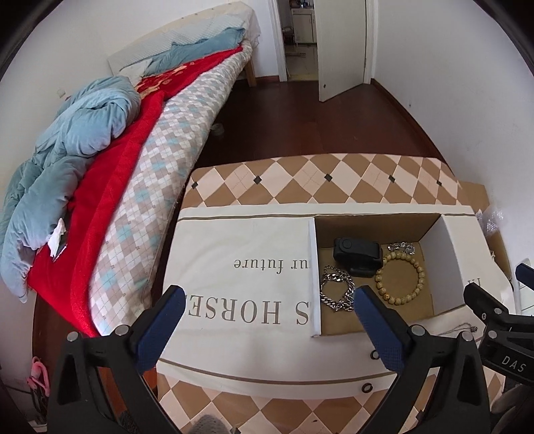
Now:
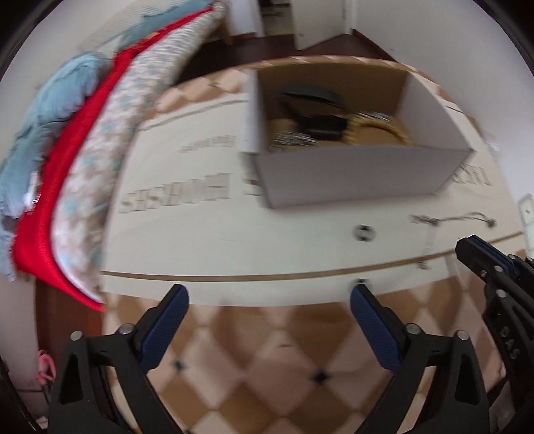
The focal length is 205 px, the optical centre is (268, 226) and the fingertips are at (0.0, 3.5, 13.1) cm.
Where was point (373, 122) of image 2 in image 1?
[401, 256]
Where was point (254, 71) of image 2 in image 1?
[313, 218]
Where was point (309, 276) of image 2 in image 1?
[335, 382]
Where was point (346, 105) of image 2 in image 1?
[382, 240]
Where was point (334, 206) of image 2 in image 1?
[360, 335]
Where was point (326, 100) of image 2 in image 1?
[369, 256]
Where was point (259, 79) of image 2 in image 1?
[315, 225]
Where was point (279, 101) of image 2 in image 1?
[329, 239]
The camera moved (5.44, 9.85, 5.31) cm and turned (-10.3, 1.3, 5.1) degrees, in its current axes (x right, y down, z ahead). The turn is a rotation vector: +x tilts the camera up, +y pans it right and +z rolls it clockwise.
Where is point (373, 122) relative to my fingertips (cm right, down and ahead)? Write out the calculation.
Same point in image 1: (401, 256)
Lens distortion: too large to triangulate
Depth ≈ 18.9 cm
Right of the camera ≈ 12.0 cm
Down from the camera ≈ -11.9 cm
From the fingertips = (right, down, depth) - fingertips = (12.0, -11.9, 18.9) - (0.0, 3.5, 13.1) = (12.0, -15.4, 5.8) cm
Between the fingers? no
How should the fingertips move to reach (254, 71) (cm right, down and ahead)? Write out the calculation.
Same point in image 1: (313, 218)
Lens distortion: too large to triangulate
Depth ≈ 15.2 cm
Right of the camera ≈ -1.4 cm
Down from the camera ≈ -14.6 cm
From the fingertips = (right, down, depth) - fingertips = (-1.4, -14.6, 15.2) - (0.0, 3.5, 13.1) = (-1.4, -18.1, 2.1) cm
Between the fingers? no
